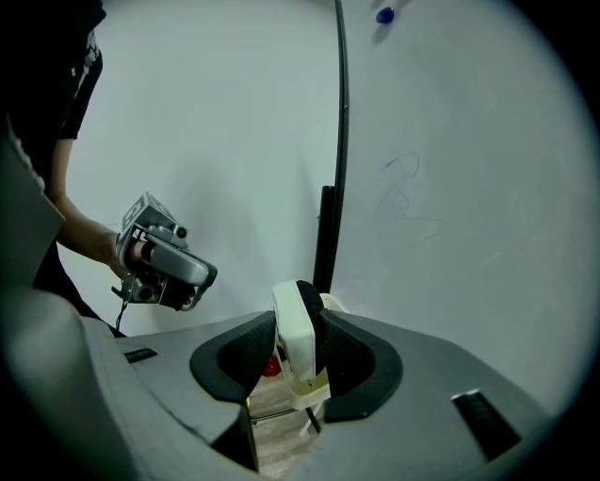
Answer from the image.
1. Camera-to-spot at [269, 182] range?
23.3 inches
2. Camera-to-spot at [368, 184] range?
5.4 inches
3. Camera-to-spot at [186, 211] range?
18.9 inches
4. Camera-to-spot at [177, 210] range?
18.2 inches
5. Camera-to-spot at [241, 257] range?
24.7 inches
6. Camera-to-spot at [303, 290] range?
4.4 inches
